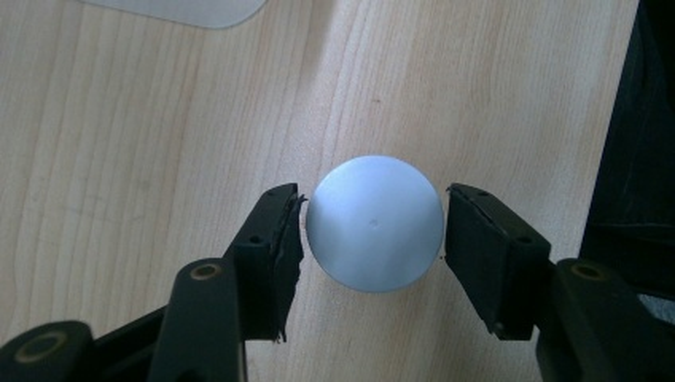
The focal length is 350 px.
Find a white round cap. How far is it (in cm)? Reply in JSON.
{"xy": [376, 207], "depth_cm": 8.4}
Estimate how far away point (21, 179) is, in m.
0.169
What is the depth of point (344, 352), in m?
0.154
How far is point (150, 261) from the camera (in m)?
0.163
